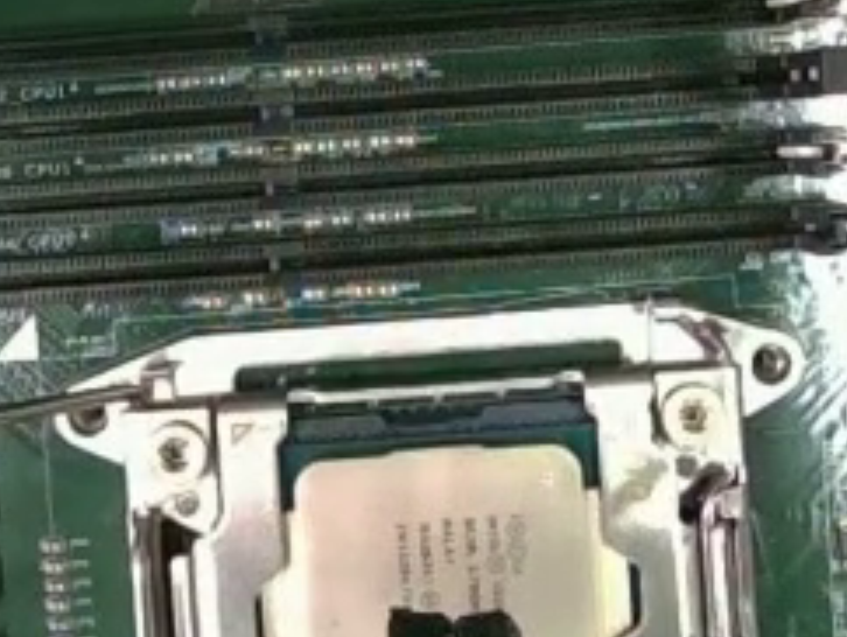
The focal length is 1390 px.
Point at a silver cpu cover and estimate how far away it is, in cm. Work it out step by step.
Location: (274, 547)
Edge pixels: (138, 592), (745, 555)
Apparent span = sqrt((745 - 138)^2 + (592 - 555)^2) = 608 px
Actual span: about 8.2 cm
Depth = focal length * actual span / apparent span = 1390 * 8.2 / 608 = 18.7 cm
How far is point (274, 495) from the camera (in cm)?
18.3
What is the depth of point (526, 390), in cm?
18.7
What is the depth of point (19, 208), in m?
0.190
